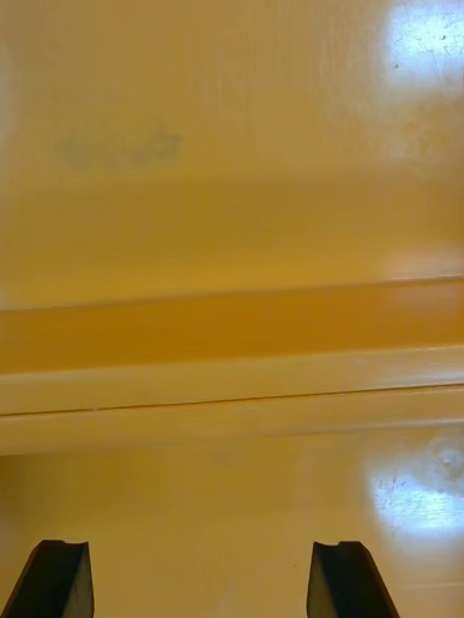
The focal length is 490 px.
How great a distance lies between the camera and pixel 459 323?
0.18 metres

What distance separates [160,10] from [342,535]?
0.27 meters

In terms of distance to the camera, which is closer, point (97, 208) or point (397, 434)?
point (97, 208)

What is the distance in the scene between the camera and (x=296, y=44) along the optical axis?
19.4cm

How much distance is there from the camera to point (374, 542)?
0.883 ft

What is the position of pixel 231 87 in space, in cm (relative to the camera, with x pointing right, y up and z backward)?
(0.0, 8.8, -19.7)

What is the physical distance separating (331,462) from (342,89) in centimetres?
17.5

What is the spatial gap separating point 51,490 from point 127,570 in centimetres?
6.4

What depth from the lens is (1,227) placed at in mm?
209

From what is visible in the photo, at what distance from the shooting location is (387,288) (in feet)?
0.73

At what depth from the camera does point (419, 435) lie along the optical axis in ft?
0.82

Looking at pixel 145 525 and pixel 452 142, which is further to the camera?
pixel 145 525

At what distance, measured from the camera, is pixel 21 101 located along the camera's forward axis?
194 mm

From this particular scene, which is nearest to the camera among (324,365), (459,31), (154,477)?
(324,365)

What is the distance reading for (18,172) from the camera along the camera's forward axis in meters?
0.20

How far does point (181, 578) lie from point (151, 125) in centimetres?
23.6

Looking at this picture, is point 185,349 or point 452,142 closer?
point 185,349

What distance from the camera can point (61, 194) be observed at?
20.6 cm

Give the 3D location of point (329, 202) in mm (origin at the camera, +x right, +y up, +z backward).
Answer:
(41, 45, -213)

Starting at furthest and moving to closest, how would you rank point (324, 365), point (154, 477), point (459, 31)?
1. point (154, 477)
2. point (459, 31)
3. point (324, 365)

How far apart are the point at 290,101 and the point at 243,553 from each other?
0.747 feet

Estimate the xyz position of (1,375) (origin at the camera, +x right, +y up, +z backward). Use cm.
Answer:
(-7.7, -2.2, -16.1)

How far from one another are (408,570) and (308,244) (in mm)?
195
